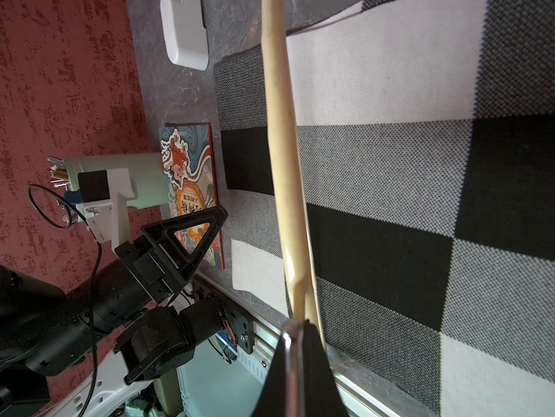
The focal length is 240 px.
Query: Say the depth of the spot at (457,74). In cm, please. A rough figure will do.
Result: Around 14cm
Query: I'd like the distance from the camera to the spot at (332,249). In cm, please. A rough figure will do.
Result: Around 24cm
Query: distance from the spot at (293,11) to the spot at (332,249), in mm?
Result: Around 218mm
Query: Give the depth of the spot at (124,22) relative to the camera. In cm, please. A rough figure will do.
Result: Around 55cm
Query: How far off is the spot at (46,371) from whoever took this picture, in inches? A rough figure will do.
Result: Around 9in
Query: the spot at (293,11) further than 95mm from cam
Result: Yes
